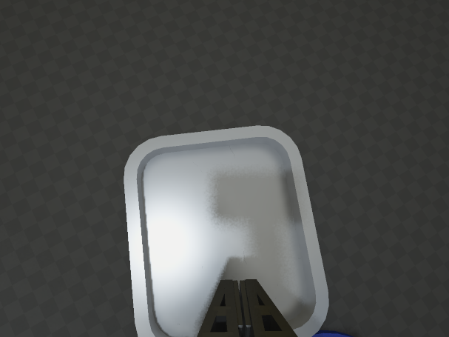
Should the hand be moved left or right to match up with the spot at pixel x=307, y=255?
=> right
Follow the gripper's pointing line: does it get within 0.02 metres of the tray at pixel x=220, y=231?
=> yes
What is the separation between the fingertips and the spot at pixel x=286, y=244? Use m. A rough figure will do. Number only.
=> 0.06
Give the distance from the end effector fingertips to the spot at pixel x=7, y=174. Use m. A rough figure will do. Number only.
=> 0.15
